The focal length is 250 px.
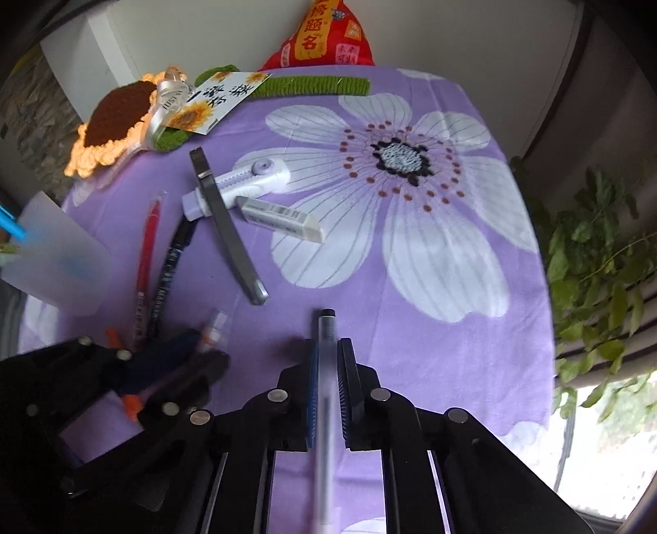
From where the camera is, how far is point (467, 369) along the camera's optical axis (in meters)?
0.119

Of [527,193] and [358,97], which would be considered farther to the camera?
[527,193]

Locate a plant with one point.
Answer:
(596, 255)

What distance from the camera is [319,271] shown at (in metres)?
0.146

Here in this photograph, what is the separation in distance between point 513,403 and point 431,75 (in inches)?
15.24

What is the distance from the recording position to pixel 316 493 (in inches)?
3.87

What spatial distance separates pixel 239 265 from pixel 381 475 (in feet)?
0.462

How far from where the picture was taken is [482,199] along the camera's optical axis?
0.525 ft

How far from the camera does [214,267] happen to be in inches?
5.98

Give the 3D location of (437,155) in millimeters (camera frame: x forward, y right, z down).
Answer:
(178, 92, -104)

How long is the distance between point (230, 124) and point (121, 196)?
0.140m

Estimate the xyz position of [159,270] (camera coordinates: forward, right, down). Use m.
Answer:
(0.155, -0.121, -0.007)

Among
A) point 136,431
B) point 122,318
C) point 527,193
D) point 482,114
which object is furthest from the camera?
point 482,114

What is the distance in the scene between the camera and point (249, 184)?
0.157 metres

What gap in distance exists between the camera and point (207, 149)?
0.200 metres

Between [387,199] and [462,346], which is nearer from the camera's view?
[462,346]

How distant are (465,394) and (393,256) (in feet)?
0.297

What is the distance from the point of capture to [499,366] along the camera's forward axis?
4.58 inches
